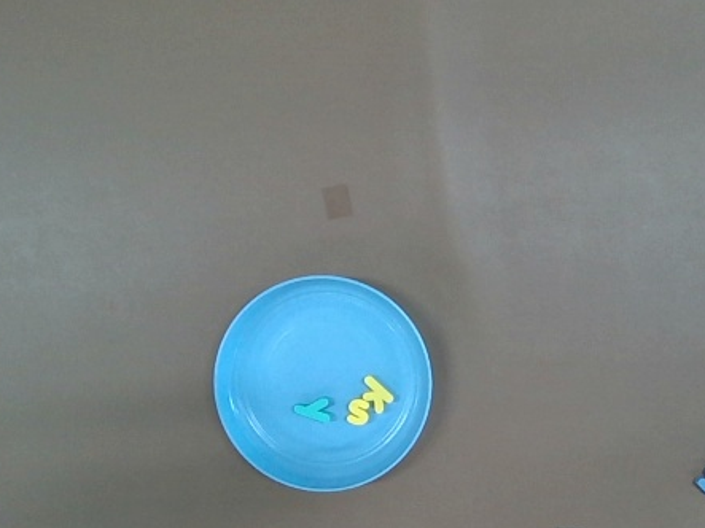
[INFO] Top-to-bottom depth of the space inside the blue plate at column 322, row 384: 0.7 inches
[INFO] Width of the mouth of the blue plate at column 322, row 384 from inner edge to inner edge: 7.3 inches
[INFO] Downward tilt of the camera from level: 84 degrees
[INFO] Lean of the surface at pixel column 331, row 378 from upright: 89 degrees
